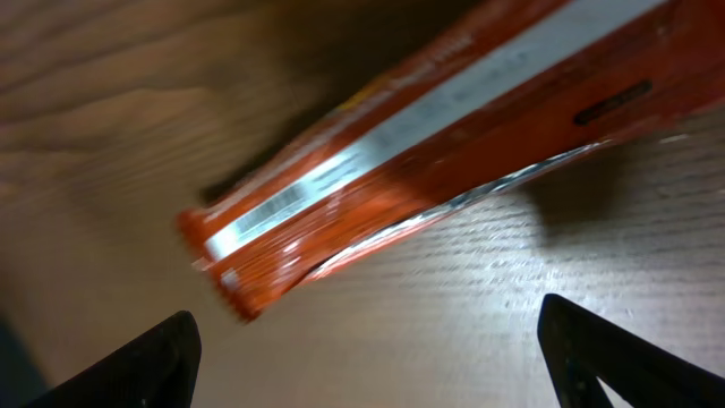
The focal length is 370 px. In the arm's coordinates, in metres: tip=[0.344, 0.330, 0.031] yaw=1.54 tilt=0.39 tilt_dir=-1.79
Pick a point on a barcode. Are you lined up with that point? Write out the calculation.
Barcode: pixel (290, 197)
Spot straight below the gripper: (402, 265)
Offset right in the image ≈ -0.033 m
Offset up in the image ≈ 0.026 m
Image right, in the arm's axes = (cos(yaw), sin(yaw)) = (cos(1.54), sin(1.54)) = (0.031, 1.000)
Image up, in the arm's axes = (-sin(yaw), cos(yaw)) = (-1.000, 0.031)
Move = offset right × image right + offset up × image up = -0.033 × (0.031, 1.000) + 0.026 × (-1.000, 0.031) = (-0.027, -0.032) m
Target = tip + move = (0.344, 0.330) + (-0.027, -0.032) = (0.317, 0.298) m
Length of the move = √((-0.027)² + (-0.032)²) = 0.042 m
Lined up (within 0.02 m)? 0.042 ≥ 0.02, so no
